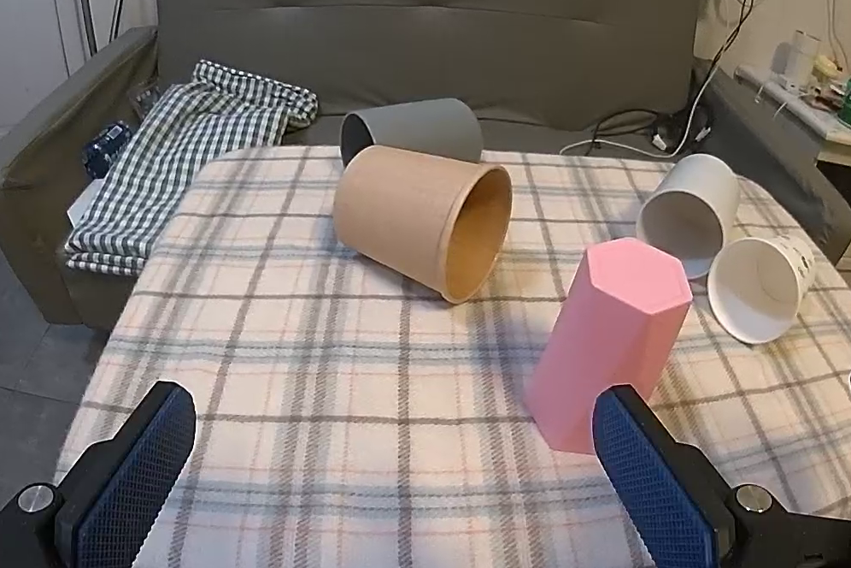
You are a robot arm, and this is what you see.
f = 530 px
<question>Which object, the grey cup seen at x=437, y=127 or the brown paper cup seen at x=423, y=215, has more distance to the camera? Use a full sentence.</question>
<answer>Comparing the brown paper cup seen at x=423, y=215 and the grey cup seen at x=437, y=127, the more distant object is the grey cup.</answer>
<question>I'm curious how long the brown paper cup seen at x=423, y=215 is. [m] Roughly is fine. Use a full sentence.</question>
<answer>The estimated length of the brown paper cup seen at x=423, y=215 is 0.12 metres.</answer>
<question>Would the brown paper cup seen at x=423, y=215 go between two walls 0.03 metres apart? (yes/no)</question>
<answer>no</answer>
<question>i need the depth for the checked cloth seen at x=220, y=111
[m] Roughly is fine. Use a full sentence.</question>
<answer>The distance from the camera to the checked cloth seen at x=220, y=111 is 0.92 metres.</answer>
